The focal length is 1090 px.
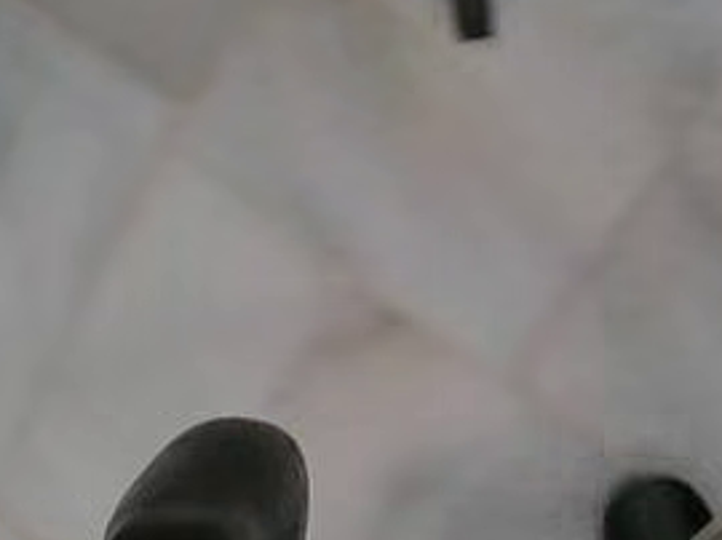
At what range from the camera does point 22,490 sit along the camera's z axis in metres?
0.752

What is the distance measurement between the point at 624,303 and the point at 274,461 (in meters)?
0.585

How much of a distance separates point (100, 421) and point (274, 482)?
2.199 feet

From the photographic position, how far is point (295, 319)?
0.701 m

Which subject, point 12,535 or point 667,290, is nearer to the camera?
point 667,290

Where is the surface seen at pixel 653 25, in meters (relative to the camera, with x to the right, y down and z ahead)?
(0.182, -0.151, 0.680)

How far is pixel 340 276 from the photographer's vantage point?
0.699 m

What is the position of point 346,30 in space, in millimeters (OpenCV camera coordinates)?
(-8, -156, 740)

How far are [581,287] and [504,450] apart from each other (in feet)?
0.362

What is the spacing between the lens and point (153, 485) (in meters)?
0.084

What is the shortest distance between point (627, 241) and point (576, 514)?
169mm

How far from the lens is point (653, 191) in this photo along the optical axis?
2.173 ft

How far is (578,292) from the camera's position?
662mm

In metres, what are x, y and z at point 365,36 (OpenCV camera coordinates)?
(0.004, -0.152, 0.734)

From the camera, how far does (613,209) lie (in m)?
0.665

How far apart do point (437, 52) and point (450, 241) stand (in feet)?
0.410

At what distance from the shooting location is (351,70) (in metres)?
0.730

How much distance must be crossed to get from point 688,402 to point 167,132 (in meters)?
0.394

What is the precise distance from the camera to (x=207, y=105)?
2.510 ft
